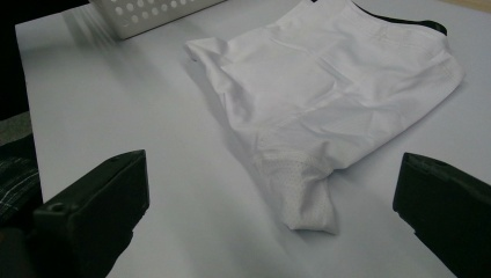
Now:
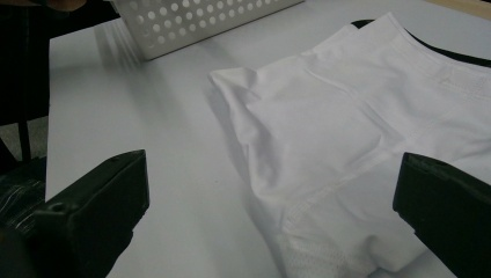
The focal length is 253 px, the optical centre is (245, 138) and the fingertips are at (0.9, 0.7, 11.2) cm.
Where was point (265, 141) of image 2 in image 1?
[239, 91]
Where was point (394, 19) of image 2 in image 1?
out of view
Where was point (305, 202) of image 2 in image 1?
[274, 126]
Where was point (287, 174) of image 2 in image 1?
[259, 114]
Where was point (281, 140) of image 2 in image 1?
[253, 92]
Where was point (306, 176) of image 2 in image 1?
[274, 112]
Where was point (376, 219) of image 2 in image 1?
[331, 133]
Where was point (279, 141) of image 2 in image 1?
[251, 93]
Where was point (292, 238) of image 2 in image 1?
[265, 152]
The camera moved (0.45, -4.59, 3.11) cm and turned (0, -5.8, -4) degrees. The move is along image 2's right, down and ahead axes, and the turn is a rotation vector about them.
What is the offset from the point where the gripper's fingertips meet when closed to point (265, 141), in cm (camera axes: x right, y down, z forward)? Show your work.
Same point in image 1: (239, 91)
Lens distortion: small
With the camera's turn undone = (239, 91) rotated by (0, 5.8, 4) degrees = (268, 91)
Shift in y = 91 - 141 = -50 px
Pixels from centre = 91 - 138 = -47 px
Depth = (focal length * move down - pixels from centre * move ahead) / shift = (253 * (-4.59) - (-47) * 3.11) / (-50) = (-1161.27 - (-146.17)) / (-50) = -1015.1 / (-50) = 20.3 cm
Right of the camera = (x - centre x) * depth / focal length = (265 - 245) * 20.3 / 253 = 1.6 cm
Down from the camera = (y - centre y) * depth / focal length = (141 - 138) * 20.3 / 253 = 0.2 cm
Offset = (right, down, depth) - fingertips = (1.6, 0.2, 20.3) - (0.9, 0.7, 11.2) = (0.7, -0.5, 9.1) cm
Would the fingertips close on that exact spot? no
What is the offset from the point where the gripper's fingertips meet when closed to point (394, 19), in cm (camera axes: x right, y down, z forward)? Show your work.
Same point in image 1: out of view, so can't triangulate
Depth by eye: about 27.2 cm
Right of the camera: about 16.2 cm
Down from the camera: about -13.0 cm
Offset = (right, down, depth) - fingertips = (16.2, -13.0, 27.2) - (0.9, 0.7, 11.2) = (15.3, -13.7, 16.0) cm
Would the fingertips close on that exact spot? no
